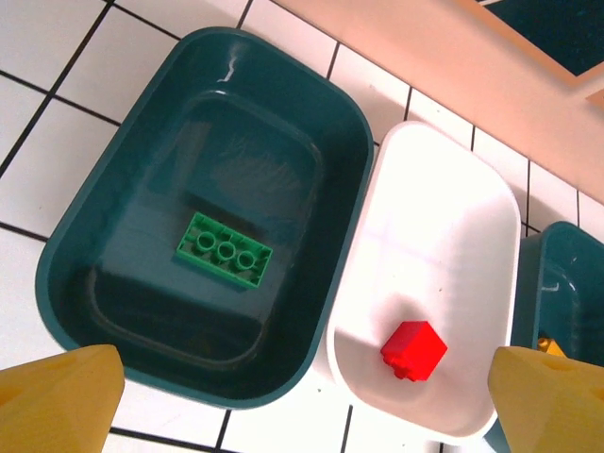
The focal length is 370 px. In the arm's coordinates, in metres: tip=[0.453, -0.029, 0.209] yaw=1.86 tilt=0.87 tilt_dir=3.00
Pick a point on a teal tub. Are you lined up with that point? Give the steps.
Teal tub: at (238, 137)
Spot straight below the gripper: (183, 353)
Offset right in the image ≈ 0.029 m
Offset up in the image ≈ 0.176 m
Image right, in the arm's axes = (cos(yaw), sin(yaw)) = (cos(1.86), sin(1.86)) = (-0.285, 0.958)
Image up, in the arm's axes = (-sin(yaw), cos(yaw)) = (-0.958, -0.285)
Move = offset right × image right + offset up × image up = 0.029 × (-0.285, 0.958) + 0.176 × (-0.958, -0.285) = (-0.177, -0.022) m
Target = tip + move = (0.453, -0.029) + (-0.177, -0.022) = (0.276, -0.051) m
Distance to move = √((-0.177)² + (-0.022)²) = 0.178 m
Lined up (within 0.02 m)? 0.178 ≥ 0.02, so no
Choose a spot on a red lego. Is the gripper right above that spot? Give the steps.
Red lego: at (413, 349)
Spot straight below the gripper: (183, 353)
Offset right in the image ≈ 0.179 m
Offset up in the image ≈ 0.002 m
Image right, in the arm's axes = (cos(yaw), sin(yaw)) = (cos(1.86), sin(1.86)) = (-0.285, 0.958)
Image up, in the arm's axes = (-sin(yaw), cos(yaw)) = (-0.958, -0.285)
Move = offset right × image right + offset up × image up = 0.179 × (-0.285, 0.958) + 0.002 × (-0.958, -0.285) = (-0.053, 0.171) m
Target = tip + move = (0.453, -0.029) + (-0.053, 0.171) = (0.400, 0.142) m
Distance to move = √((-0.053)² + 0.171²) = 0.179 m
Lined up (within 0.02 m)? 0.179 ≥ 0.02, so no
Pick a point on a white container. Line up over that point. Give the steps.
White container: at (432, 257)
Spot straight below the gripper: (183, 353)
Offset right in the image ≈ 0.237 m
Offset up in the image ≈ 0.091 m
Image right, in the arm's axes = (cos(yaw), sin(yaw)) = (cos(1.86), sin(1.86)) = (-0.285, 0.958)
Image up, in the arm's axes = (-sin(yaw), cos(yaw)) = (-0.958, -0.285)
Move = offset right × image right + offset up × image up = 0.237 × (-0.285, 0.958) + 0.091 × (-0.958, -0.285) = (-0.155, 0.201) m
Target = tip + move = (0.453, -0.029) + (-0.155, 0.201) = (0.298, 0.172) m
Distance to move = √((-0.155)² + 0.201²) = 0.254 m
Lined up before the move (within 0.02 m)? 0.254 ≥ 0.02, so no
